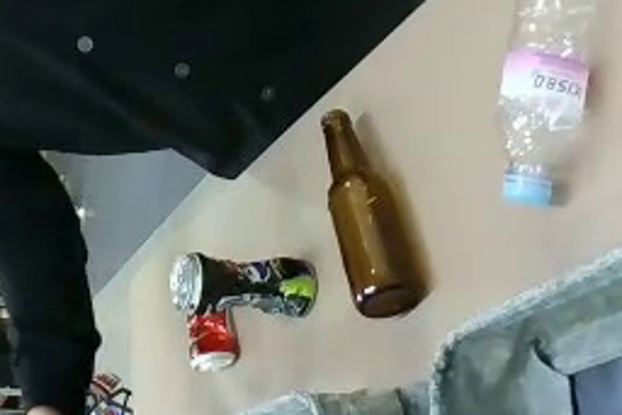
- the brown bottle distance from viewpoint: 26.3 inches.
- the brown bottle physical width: 2.1 inches.
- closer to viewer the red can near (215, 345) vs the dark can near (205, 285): The dark can.
